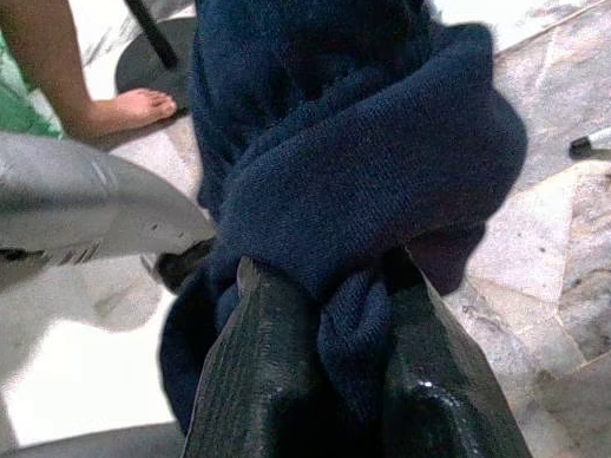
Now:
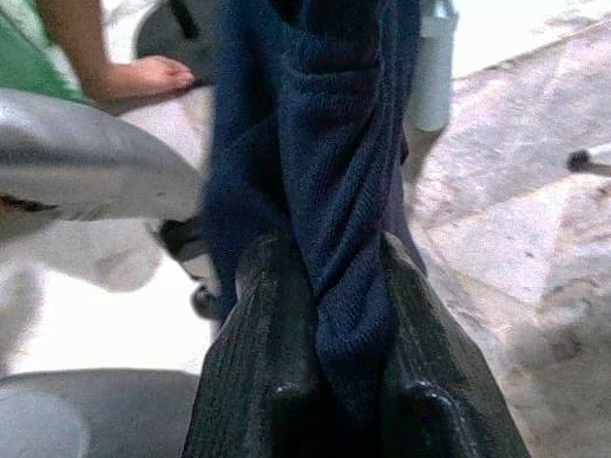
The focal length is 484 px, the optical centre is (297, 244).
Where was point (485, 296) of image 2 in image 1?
[502, 298]
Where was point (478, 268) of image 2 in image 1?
[491, 269]
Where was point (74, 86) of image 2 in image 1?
[58, 128]
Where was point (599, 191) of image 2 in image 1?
[606, 177]
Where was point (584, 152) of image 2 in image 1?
[585, 139]
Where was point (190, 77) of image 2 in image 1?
[173, 106]
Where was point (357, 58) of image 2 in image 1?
moved
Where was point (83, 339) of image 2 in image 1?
[88, 386]
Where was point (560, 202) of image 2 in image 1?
[567, 192]
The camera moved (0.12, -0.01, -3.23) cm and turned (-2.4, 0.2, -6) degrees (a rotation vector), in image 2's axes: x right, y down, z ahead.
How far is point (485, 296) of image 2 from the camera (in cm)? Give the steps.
In image 1: (502, 298)
Lens distortion: small
Without the rotation = (502, 298) rotated by (2.4, -0.2, 6) degrees = (493, 298)
Shift in x = 493 - 485 = 8 px, too small to triangulate
Estimated depth ≈ 84.8 cm
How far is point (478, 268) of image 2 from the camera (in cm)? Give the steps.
In image 1: (491, 269)
Lens distortion: small
Without the rotation = (491, 269) rotated by (2.4, -0.2, 6) degrees = (486, 269)
Shift in x = 486 - 478 = 8 px, too small to triangulate
Estimated depth ≈ 86.6 cm
